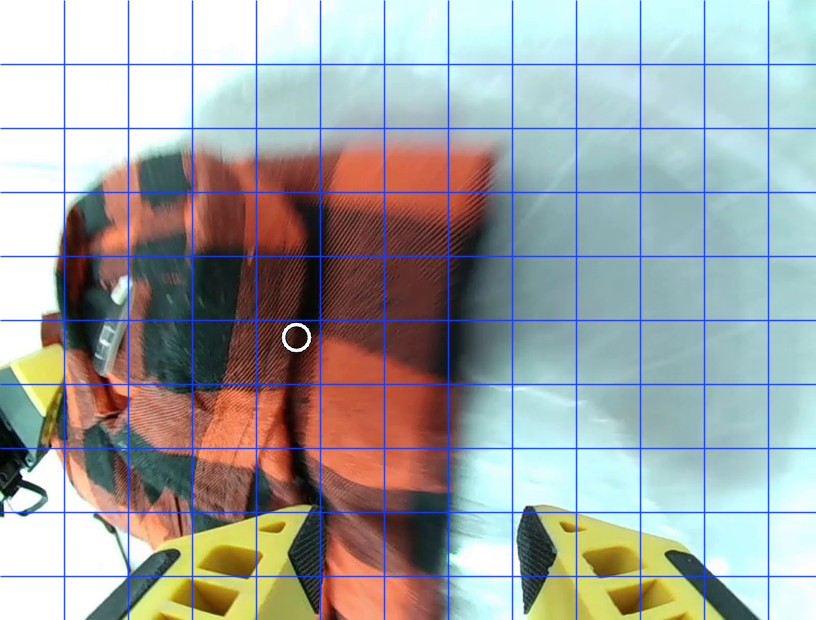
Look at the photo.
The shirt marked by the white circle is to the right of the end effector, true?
No
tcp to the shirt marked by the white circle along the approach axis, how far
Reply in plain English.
To be level with the shirt marked by the white circle, the gripper must still advance 5.7 cm.
